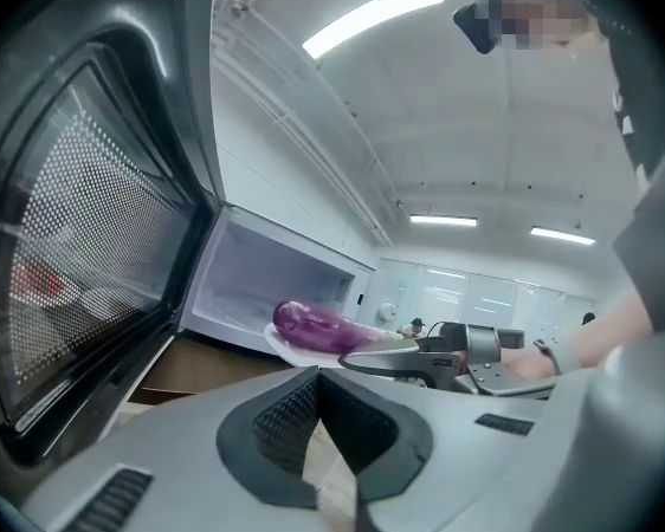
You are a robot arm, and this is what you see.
I want to know how far the spot at pixel column 489, row 251 is from the camera. Answer in m. Just the number.
Answer:
3.2
The spot at pixel column 440, row 283 — depth? Answer in m. Just the number.
Answer:
3.6
Estimate the camera's range to the spot at pixel column 305, row 253. Answer in m. Just the number.
Answer:
0.3
